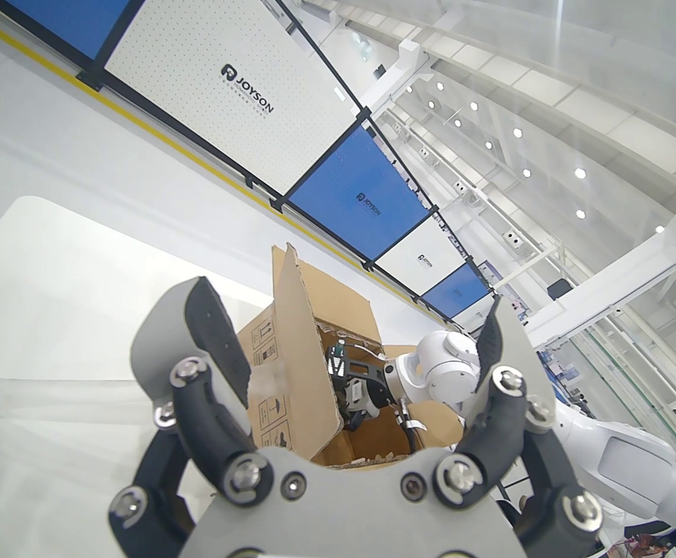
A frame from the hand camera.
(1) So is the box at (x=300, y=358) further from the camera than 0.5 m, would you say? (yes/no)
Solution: No.
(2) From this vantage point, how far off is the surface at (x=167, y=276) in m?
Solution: 0.53
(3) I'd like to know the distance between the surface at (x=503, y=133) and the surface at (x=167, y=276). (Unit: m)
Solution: 7.38
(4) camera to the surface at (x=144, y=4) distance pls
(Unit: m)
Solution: 1.61
